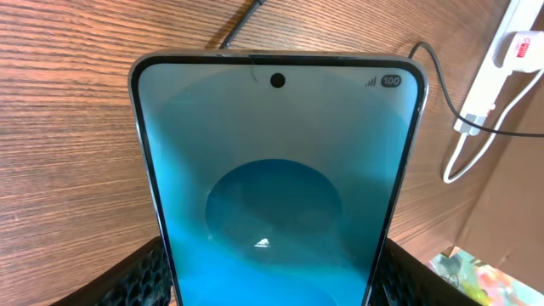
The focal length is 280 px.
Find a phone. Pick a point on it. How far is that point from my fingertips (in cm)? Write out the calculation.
Where the fingertips would meet: at (270, 251), depth ≈ 9.5 cm
Phone: at (276, 132), depth ≈ 7.0 cm
Ahead = object depth − fingertip depth = 7.0 − 9.5 = -2.5 cm
Right of the fingertips ≈ 0.2 cm
Down from the fingertips ≈ -3.9 cm
Total distance = √(ahead² + right² + down²) = √((-2.5)² + 0.2² + (-3.9)²) = 4.6 cm
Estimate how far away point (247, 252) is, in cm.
8.9
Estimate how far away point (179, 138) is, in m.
0.072
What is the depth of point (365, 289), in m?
0.095
